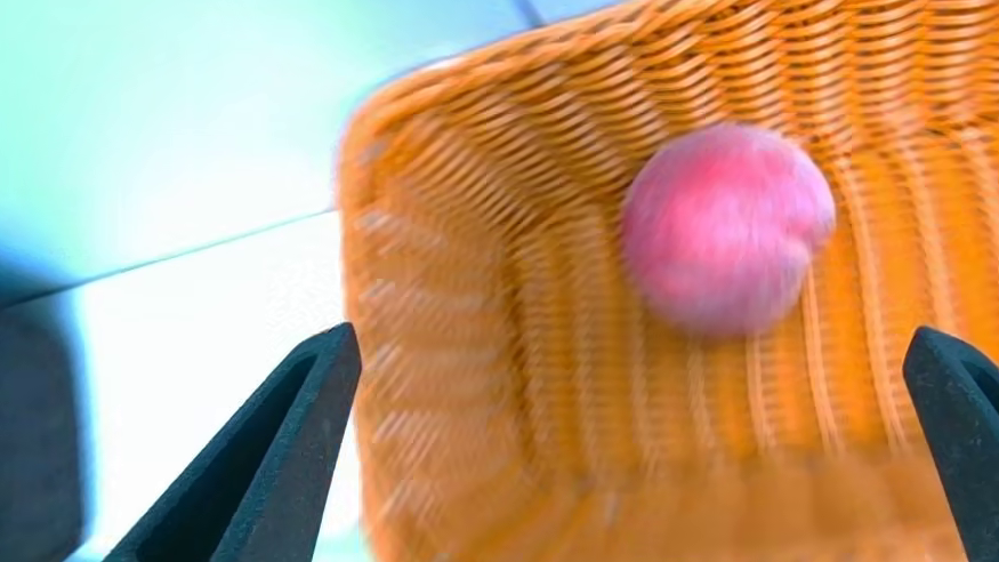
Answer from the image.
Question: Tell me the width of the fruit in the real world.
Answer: 68 millimeters

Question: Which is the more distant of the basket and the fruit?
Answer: the basket

